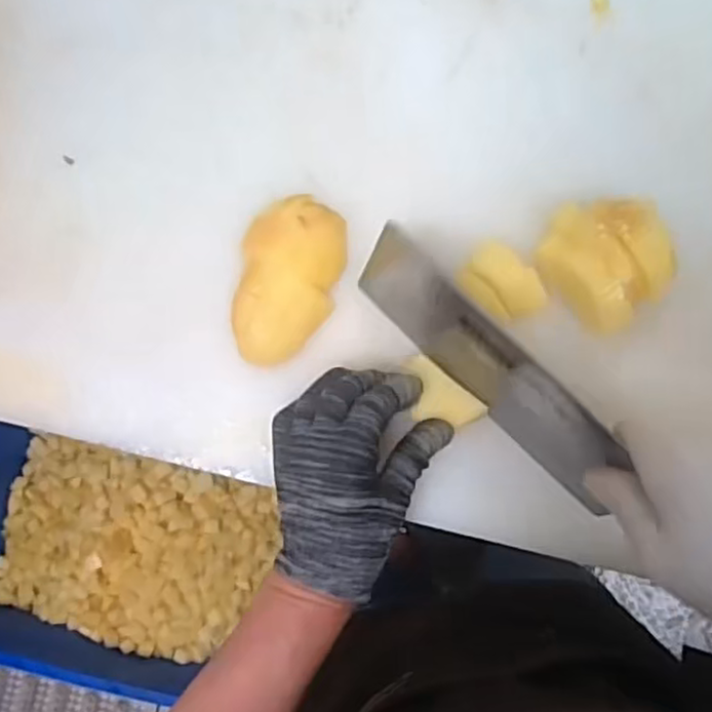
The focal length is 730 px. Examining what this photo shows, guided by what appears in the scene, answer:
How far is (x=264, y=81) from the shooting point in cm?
49.0

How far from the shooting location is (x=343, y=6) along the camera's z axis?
49.2 cm

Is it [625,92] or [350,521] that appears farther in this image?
[625,92]

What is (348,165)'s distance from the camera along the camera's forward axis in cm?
48.3

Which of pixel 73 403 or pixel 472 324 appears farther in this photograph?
pixel 73 403

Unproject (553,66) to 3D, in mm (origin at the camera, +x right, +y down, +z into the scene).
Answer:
(126, -184, 479)

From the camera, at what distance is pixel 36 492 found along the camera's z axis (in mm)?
1278

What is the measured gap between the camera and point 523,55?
48.0cm

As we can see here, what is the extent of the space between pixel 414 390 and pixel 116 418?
193 millimetres

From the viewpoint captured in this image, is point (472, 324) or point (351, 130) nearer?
point (472, 324)

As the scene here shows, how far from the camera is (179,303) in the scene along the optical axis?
0.482 meters

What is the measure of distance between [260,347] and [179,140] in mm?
151

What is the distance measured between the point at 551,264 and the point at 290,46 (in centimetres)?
22.5

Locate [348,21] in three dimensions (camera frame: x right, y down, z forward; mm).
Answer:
(-5, -219, 491)

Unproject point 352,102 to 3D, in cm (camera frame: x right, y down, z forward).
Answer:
(-0.3, -16.6, 48.7)

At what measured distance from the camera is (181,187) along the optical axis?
486 mm

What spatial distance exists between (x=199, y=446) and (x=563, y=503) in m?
0.231

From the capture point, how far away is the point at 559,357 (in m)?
0.458

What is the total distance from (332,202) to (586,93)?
175mm

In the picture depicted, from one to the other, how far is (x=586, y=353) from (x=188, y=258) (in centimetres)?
26.5

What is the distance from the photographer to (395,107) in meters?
0.482
